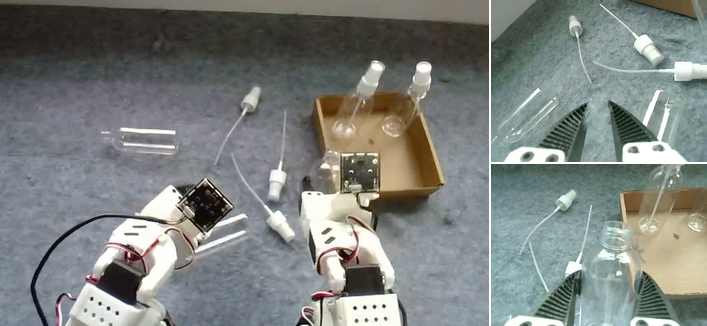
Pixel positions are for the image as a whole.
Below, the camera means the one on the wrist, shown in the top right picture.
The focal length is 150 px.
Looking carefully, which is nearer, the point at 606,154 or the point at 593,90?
the point at 606,154

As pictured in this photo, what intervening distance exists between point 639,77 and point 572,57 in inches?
4.82

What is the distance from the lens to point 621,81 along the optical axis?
214 mm

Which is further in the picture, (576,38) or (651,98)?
(576,38)

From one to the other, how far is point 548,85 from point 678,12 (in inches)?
9.08

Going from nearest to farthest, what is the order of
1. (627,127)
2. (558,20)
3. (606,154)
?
(627,127) → (606,154) → (558,20)

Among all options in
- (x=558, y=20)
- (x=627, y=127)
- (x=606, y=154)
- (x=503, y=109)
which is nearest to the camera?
(x=627, y=127)

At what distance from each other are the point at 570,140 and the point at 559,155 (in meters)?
0.016

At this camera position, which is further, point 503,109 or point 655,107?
point 503,109

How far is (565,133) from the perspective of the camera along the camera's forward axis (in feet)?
0.298

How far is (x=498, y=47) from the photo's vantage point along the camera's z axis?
0.367m

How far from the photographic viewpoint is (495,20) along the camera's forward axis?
365mm

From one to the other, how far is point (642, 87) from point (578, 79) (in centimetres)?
10.0

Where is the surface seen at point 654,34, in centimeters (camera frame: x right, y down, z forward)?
(8.2, -6.9, 22.4)

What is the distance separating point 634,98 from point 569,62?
12.9 cm

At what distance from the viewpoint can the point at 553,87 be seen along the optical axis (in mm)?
255

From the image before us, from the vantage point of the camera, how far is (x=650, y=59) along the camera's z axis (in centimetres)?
20.1

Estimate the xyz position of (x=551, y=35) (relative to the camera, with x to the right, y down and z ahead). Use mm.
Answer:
(-96, -93, 311)

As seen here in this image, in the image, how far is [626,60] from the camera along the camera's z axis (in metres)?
0.225

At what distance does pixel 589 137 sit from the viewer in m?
0.201

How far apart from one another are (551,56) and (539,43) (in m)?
0.055

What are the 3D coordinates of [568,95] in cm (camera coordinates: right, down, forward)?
(-4.8, 2.3, 23.8)

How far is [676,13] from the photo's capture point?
224 millimetres
